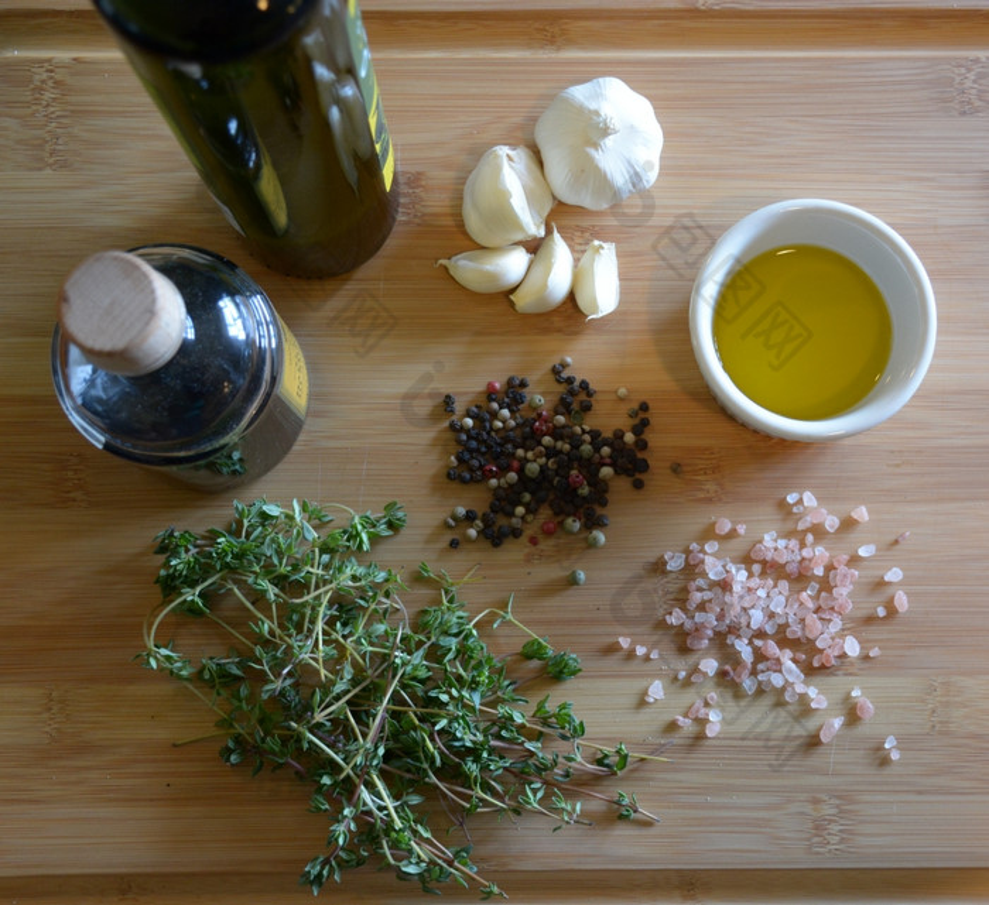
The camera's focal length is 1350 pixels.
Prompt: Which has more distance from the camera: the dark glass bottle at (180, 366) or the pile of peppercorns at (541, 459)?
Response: The pile of peppercorns, I'd say.

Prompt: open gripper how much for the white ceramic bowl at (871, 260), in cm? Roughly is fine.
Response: It's about 9 centimetres across.

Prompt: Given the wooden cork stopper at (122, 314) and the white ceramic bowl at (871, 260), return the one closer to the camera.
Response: That would be the wooden cork stopper.

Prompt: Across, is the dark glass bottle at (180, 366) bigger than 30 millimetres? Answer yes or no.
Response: Yes.

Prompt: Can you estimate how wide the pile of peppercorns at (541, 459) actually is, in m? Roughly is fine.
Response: Roughly 0.08 metres.

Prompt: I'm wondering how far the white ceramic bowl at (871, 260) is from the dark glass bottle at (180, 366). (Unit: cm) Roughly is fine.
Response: I get 25 centimetres.

